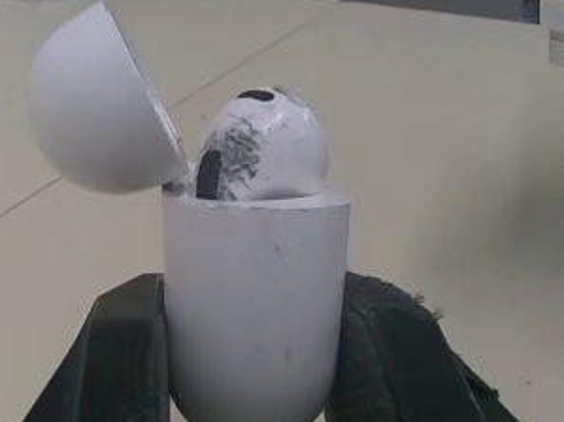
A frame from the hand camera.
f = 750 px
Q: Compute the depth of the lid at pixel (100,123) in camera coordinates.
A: roughly 7.7 cm
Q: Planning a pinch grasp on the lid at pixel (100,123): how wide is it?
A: roughly 1.4 cm
